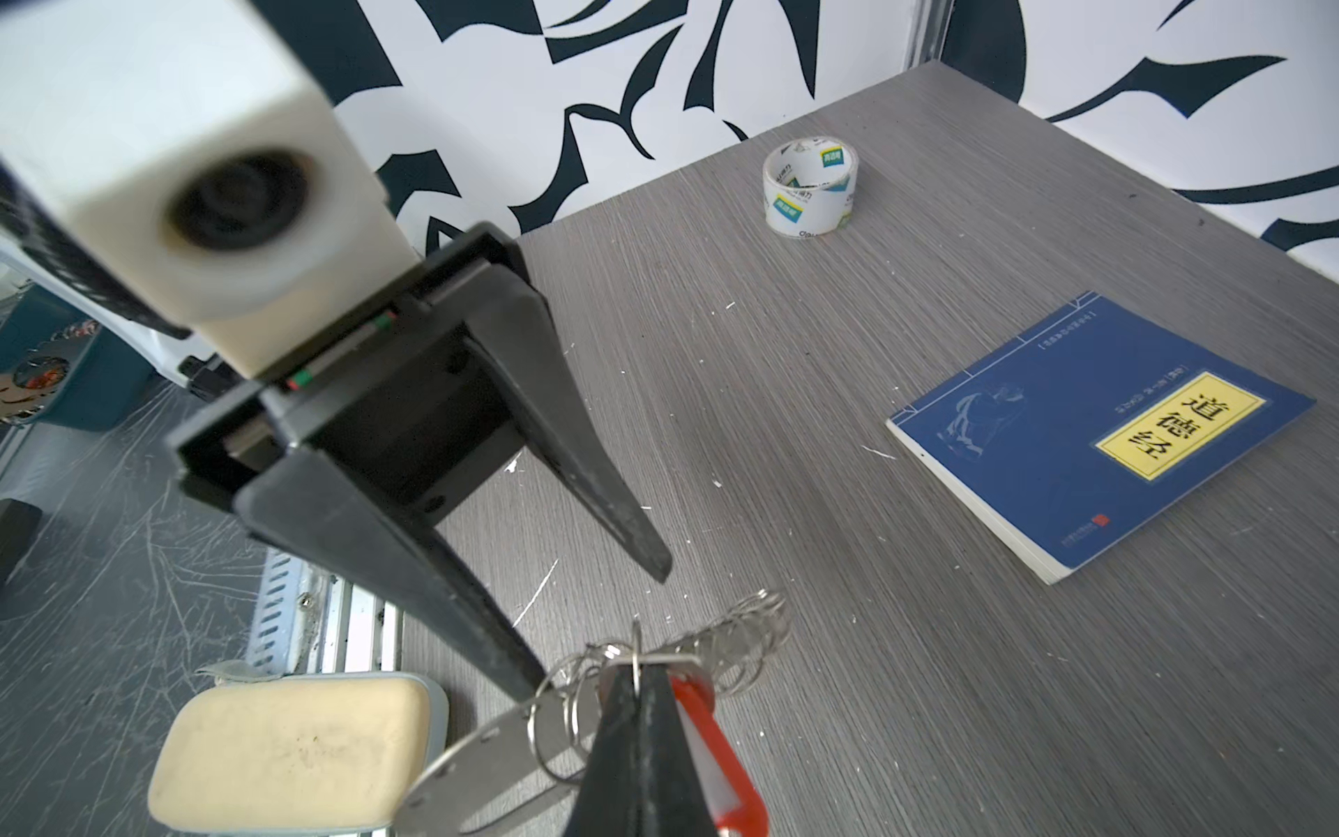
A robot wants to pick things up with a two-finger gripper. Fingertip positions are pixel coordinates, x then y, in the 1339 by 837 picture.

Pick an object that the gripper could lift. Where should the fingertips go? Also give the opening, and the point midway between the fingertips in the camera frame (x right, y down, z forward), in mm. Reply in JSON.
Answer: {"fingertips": [[762, 211], [858, 202]], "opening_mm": 90, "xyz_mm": [168, -201, 465]}

